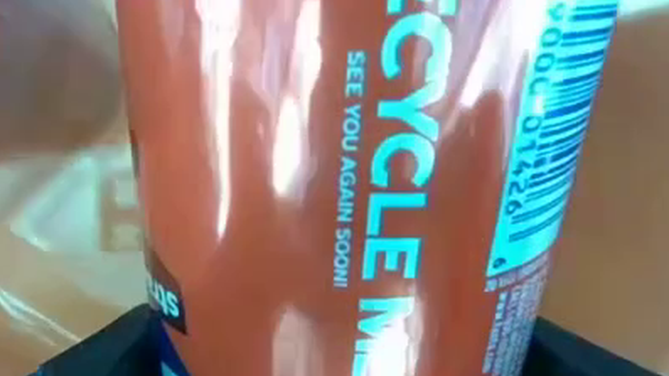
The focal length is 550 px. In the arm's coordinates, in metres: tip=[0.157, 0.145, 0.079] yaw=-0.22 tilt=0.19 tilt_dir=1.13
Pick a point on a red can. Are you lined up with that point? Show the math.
Red can: pixel (337, 181)
Where the gripper would land: (307, 331)
Gap right in the image ≈ -0.002 m
Gap up in the image ≈ 0.032 m
Image right, in the arm's axes = (cos(yaw), sin(yaw)) = (cos(-0.22), sin(-0.22)) = (0.976, -0.218)
Image up, in the arm's axes = (-sin(yaw), cos(yaw)) = (0.218, 0.976)
Move = gap right × image right + gap up × image up = -0.002 × (0.976, -0.218) + 0.032 × (0.218, 0.976) = (0.005, 0.032) m
Target = tip + move = (0.157, 0.145) + (0.005, 0.032) = (0.162, 0.177) m
Length of the move = √(0.005² + 0.032²) = 0.032 m
Lined up (within 0.02 m)? 0.032 ≥ 0.02, so no
